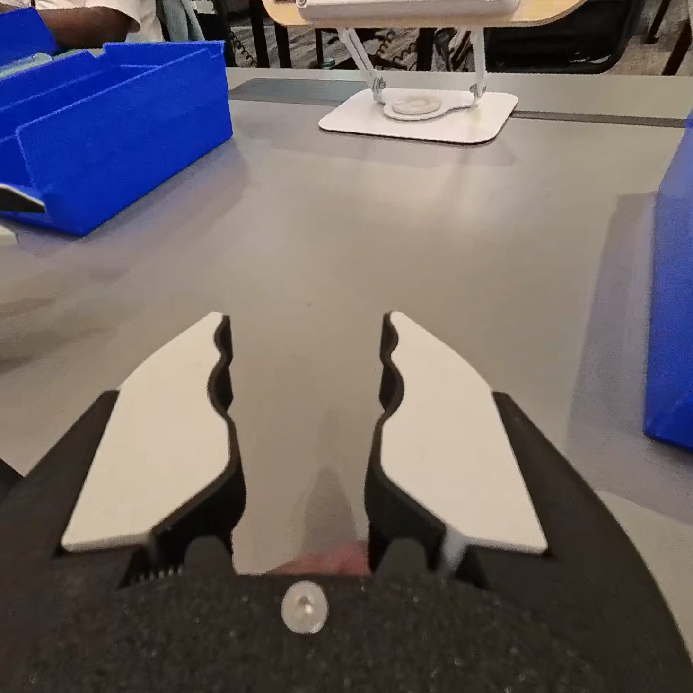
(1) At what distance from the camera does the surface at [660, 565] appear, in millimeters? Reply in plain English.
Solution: Seen from the camera, the surface at [660, 565] lies at a depth of 165 mm.
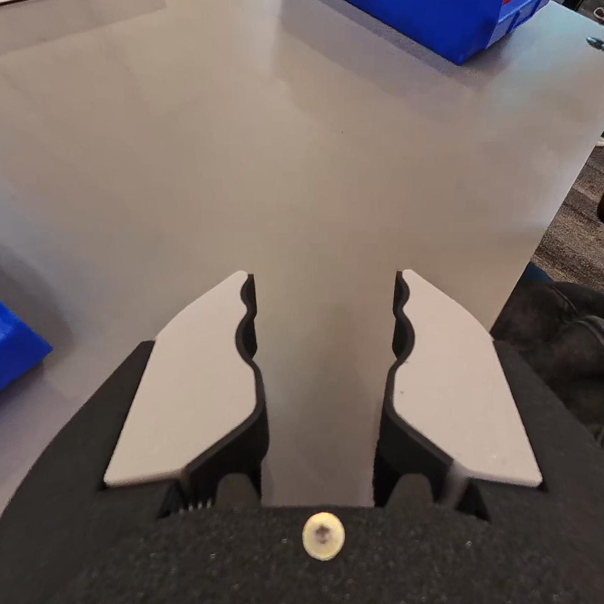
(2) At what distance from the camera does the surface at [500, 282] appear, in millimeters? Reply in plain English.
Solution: Seen from the camera, the surface at [500, 282] lies at a depth of 232 mm.
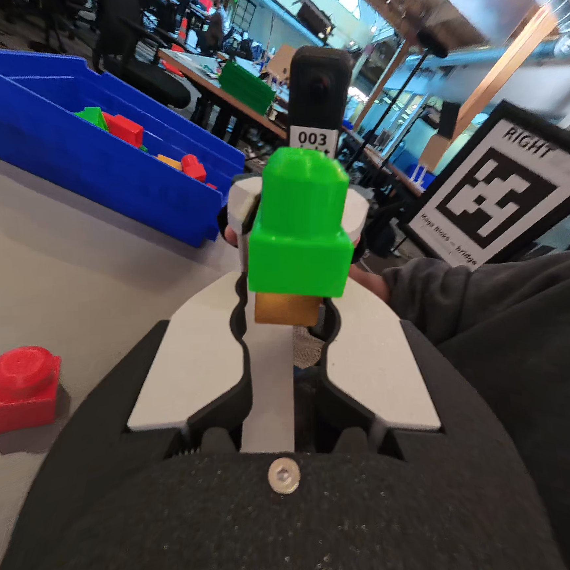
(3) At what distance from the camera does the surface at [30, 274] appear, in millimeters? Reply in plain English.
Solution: Seen from the camera, the surface at [30, 274] lies at a depth of 252 mm.
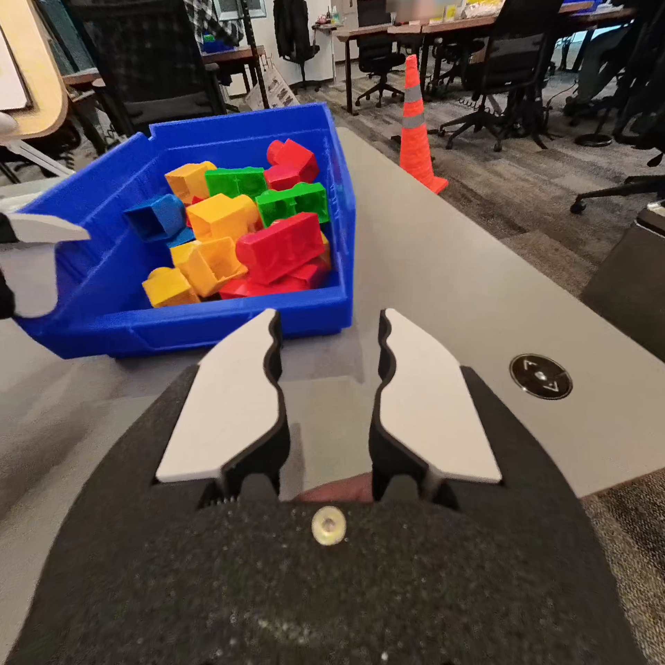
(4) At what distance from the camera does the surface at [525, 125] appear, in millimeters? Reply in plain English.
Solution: Seen from the camera, the surface at [525, 125] lies at a depth of 2463 mm.
